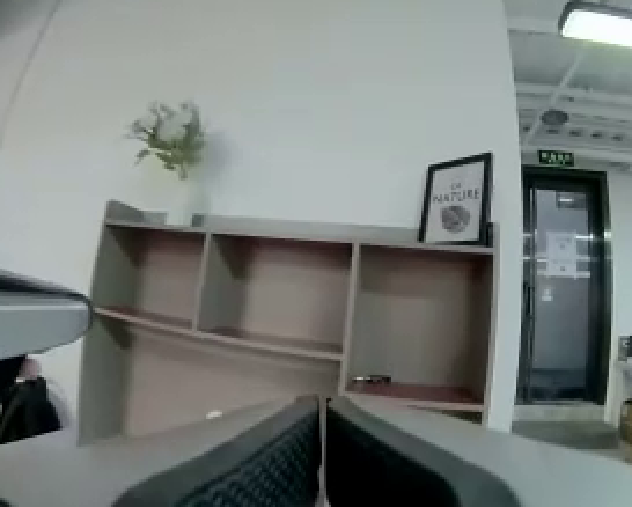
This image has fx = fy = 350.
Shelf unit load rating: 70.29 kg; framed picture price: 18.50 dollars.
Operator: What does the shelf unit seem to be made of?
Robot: It seems to be made of wood or wood-like board.
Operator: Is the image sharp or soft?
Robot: The image is rather soft and slightly blurry.
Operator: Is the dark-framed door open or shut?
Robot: The door appears to be shut.
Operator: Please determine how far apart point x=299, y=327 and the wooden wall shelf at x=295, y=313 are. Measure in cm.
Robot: approx. 3.4 cm
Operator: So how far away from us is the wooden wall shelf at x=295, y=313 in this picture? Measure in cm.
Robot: approx. 82.0 cm
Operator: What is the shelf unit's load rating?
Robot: The shelf unit's load rating is 70.29 kg.
